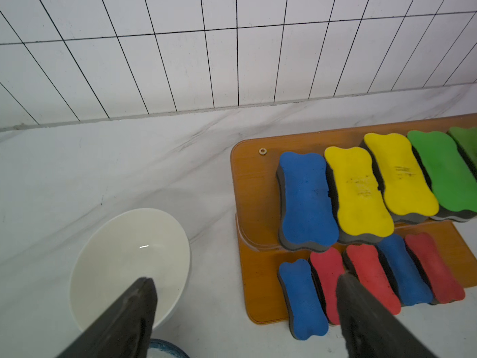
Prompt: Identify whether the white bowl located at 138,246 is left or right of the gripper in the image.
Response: left

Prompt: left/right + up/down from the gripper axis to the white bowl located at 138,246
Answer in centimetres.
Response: 12.6 left, 13.6 down

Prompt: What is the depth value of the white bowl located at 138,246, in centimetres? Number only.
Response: 28.6

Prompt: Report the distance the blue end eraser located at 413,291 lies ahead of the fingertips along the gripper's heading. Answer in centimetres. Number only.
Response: 9.2

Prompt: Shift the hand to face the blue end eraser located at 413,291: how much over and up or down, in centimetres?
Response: 18.5 right, 14.1 down

